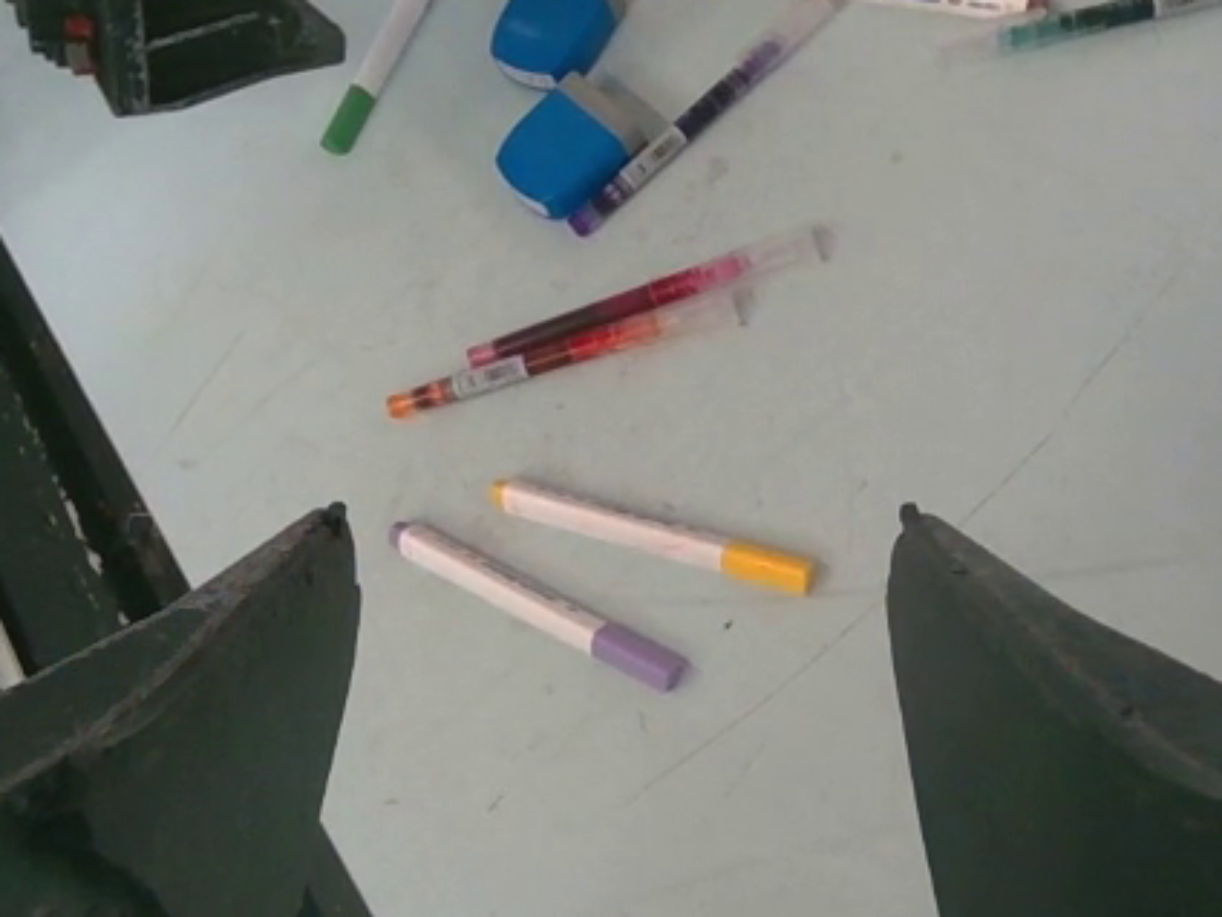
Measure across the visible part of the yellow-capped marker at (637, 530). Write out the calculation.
Actual size ≈ 12.3 cm
Edges: (490, 489), (812, 579)
Size in the image = sqrt((812 - 490)^2 + (579 - 489)^2) = 334 px
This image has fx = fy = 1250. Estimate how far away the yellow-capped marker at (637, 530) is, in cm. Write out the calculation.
Depth = focal length * actual size / size in the image = 1250 * 12.3 / 334 = 46.0 cm
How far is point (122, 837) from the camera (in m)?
0.079
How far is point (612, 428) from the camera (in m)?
0.469
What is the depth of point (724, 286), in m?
0.478
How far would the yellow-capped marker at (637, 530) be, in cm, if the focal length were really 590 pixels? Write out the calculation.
Depth = focal length * actual size / size in the image = 590 * 12.3 / 334 = 21.7 cm
